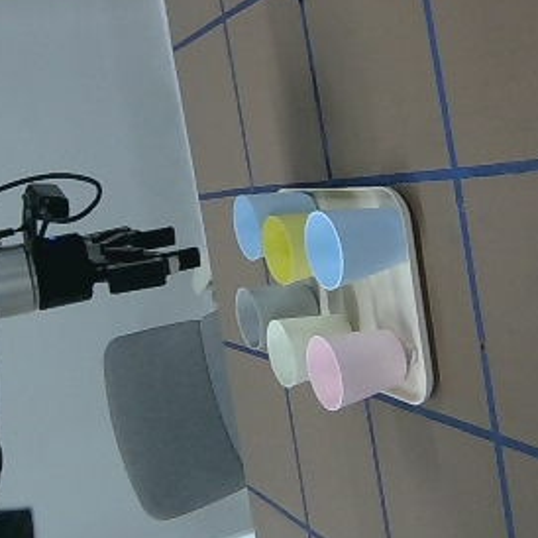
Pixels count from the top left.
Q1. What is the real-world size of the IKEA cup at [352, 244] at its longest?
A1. 0.098 metres.

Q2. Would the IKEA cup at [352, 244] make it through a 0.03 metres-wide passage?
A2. No.

